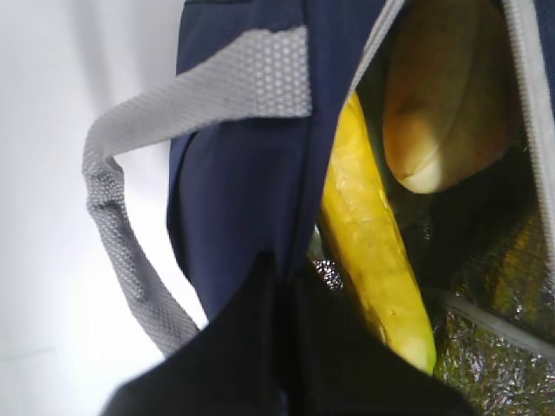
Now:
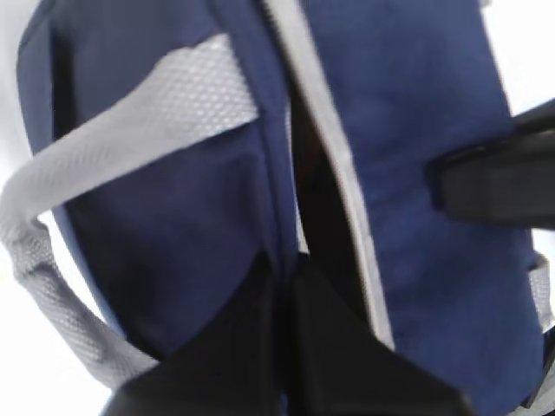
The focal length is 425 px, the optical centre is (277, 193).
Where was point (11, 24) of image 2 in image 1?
out of view
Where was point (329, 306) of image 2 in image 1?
on the gripper
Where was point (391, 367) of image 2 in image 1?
on the gripper
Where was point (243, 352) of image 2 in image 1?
on the gripper
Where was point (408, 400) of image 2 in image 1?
on the gripper
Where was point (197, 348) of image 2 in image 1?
on the gripper
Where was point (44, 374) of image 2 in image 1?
[178, 294]
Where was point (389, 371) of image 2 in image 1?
on the gripper
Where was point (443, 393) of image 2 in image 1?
on the gripper
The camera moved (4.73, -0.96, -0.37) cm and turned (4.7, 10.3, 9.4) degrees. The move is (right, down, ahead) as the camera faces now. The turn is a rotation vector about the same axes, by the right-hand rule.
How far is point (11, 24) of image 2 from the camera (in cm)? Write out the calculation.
In image 1: out of view, so can't triangulate
Depth by eye ≈ 28.3 cm
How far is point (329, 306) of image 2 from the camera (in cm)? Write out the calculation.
In image 1: it moves with the camera, so can't triangulate
Depth by eye ≈ 8.8 cm
